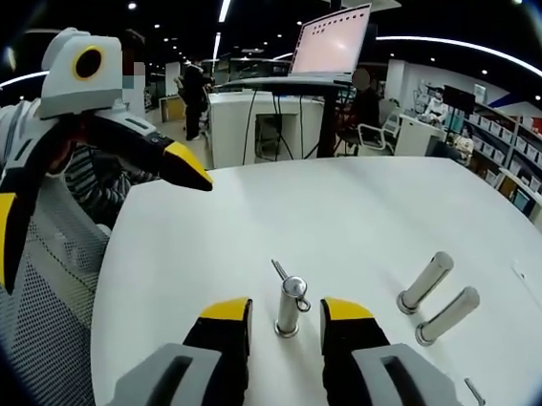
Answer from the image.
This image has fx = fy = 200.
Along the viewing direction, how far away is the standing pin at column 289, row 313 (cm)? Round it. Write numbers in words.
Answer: Eleven centimetres
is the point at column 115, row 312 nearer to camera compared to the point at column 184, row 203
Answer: Yes
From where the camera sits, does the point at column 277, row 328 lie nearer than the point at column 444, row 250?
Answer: Yes
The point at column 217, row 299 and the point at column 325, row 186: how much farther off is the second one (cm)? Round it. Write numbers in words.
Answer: Seventeen centimetres
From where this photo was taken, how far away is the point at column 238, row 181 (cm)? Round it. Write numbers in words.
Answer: Thirty-three centimetres
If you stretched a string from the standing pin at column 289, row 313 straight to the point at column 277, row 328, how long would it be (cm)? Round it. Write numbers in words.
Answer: Four centimetres
